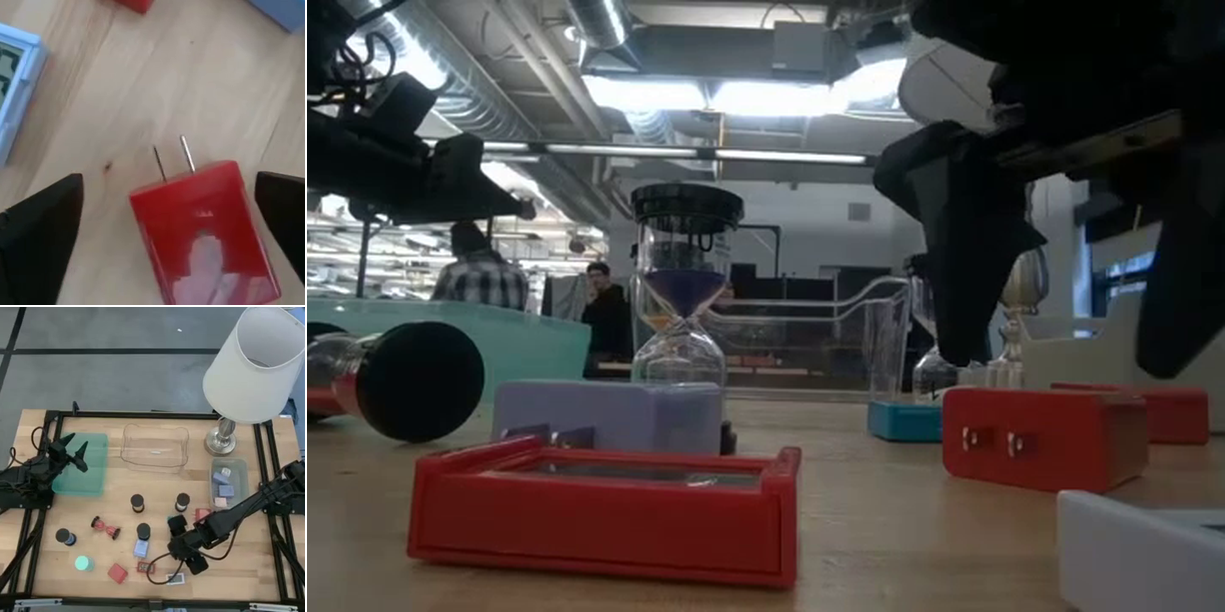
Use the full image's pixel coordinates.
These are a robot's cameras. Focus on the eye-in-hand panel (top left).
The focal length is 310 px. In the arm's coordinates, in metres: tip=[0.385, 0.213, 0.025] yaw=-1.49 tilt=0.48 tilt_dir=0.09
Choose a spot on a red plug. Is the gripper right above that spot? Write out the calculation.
Red plug: at (205, 232)
Going straight down, the gripper lands at: (171, 185)
Offset right in the image: about 0.014 m
Offset up in the image: about -0.018 m
Image right, in the arm's axes = (cos(yaw), sin(yaw)) = (cos(-1.49), sin(-1.49)) = (0.081, -0.997)
Image up, in the arm's axes = (-sin(yaw), cos(yaw)) = (0.997, 0.081)
Move = offset right * image right + offset up * image up = 0.014 * (0.081, -0.997) + (-0.018) * (0.997, 0.081) = (-0.017, -0.015) m
New position = tip + move = (0.385, 0.213) + (-0.017, -0.015) = (0.368, 0.198) m
Length of the move = sqrt((-0.017)^2 + (-0.015)^2) = 0.023 m
Lined up (within 0.02 m)? 0.023 >= 0.02, so no
